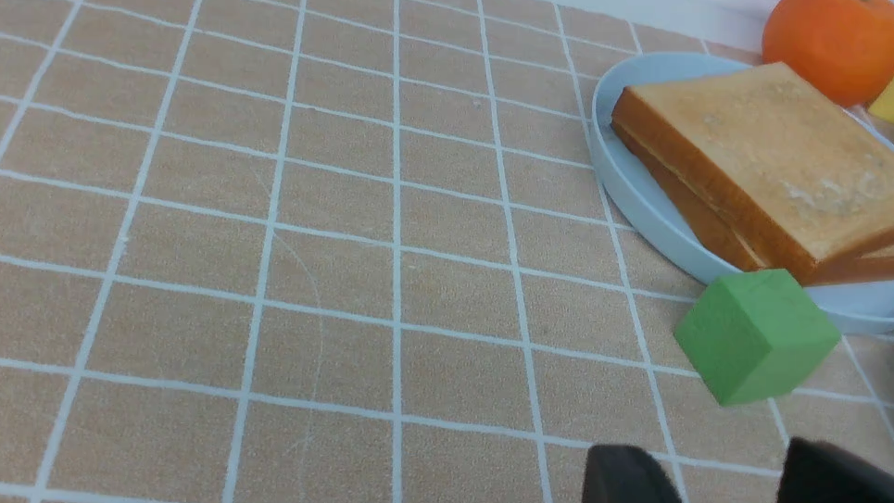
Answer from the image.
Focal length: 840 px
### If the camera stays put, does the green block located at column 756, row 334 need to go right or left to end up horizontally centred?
Left

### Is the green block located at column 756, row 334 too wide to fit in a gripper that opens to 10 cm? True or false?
False

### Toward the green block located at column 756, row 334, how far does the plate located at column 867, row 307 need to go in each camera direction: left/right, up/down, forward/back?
8.4 cm left; 0.9 cm down; 8.2 cm back

